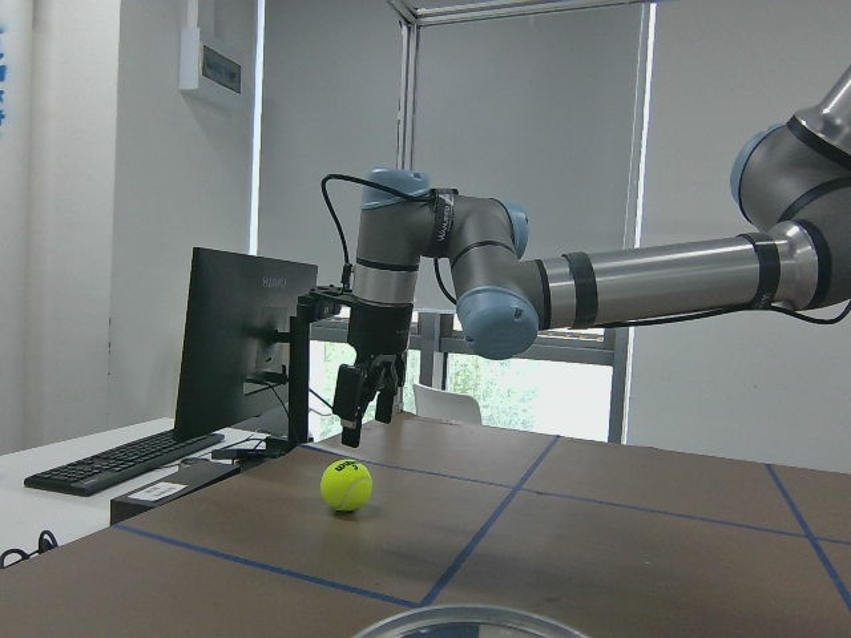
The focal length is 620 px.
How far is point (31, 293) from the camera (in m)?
2.175
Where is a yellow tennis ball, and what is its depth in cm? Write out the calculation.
Pixel: (347, 479)
Endpoints: (346, 459), (346, 511)
Size in pixels = 511 − 459 = 52 px
Physical size ≈ 6.6 cm
Distance = focal length × physical size / size in pixels = 620 × 6.6 / 52 = 78.7 cm
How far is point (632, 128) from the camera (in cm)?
231.1
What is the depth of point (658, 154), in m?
2.249
